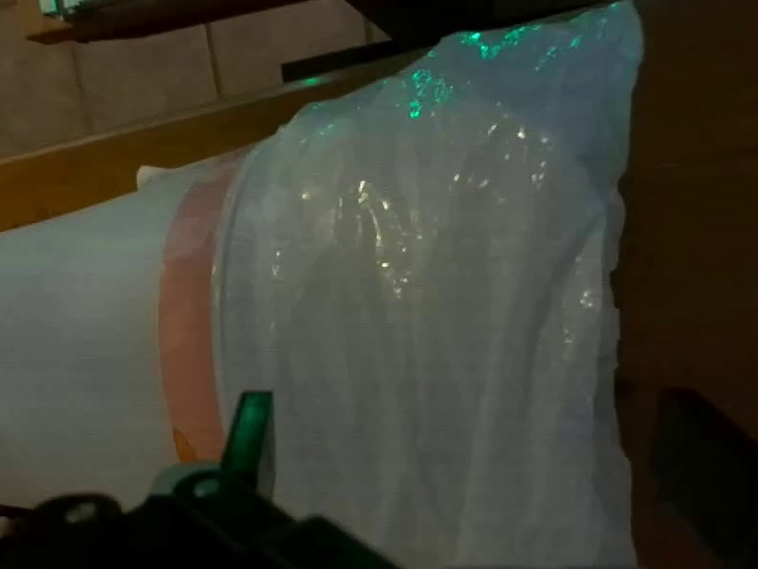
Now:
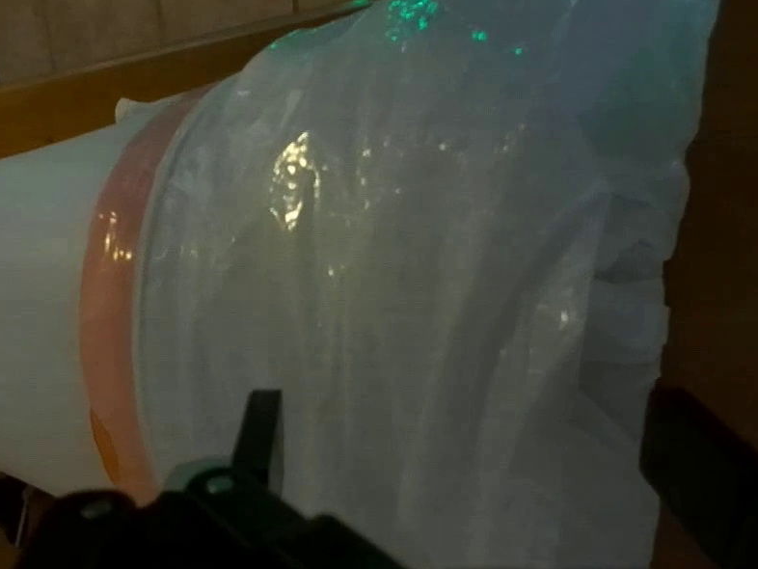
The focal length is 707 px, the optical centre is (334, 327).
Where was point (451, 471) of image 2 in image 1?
[500, 426]
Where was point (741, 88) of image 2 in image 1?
[649, 129]
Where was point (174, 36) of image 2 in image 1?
[96, 105]
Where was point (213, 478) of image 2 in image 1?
on the gripper
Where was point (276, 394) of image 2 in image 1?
on the gripper
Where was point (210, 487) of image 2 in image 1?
on the gripper
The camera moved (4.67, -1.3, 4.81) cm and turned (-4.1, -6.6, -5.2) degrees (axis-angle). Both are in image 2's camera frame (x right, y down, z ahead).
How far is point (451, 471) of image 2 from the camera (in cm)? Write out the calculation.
In image 1: (500, 426)
Lens distortion: small
Corrected for the turn = (500, 426) rotated by (4.1, 6.6, 5.2) degrees = (579, 396)
Shift in x = 579 - 451 = 128 px
Pixels from centre = 579 - 334 = 245 px
Depth = (focal length × move right - pixels from centre × move ahead) / shift = (707 × 4.67 - 245 × 4.81) / 128 = (3301.69 - 1178.45) / 128 = 2123.24 / 128 = 16.6 cm
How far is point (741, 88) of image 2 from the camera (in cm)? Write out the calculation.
In image 1: (649, 129)
Lens distortion: small
Corrected for the turn = (649, 129) rotated by (4.1, 6.6, 5.2) degrees = (782, 95)
Shift in x = 782 - 741 = 41 px
Pixels from centre = 782 - 334 = 448 px
Depth = (focal length × move right - pixels from centre × move ahead) / shift = (707 × 4.67 - 448 × 4.81) / 41 = (3301.69 - 2154.88) / 41 = 1146.81 / 41 = 28.0 cm
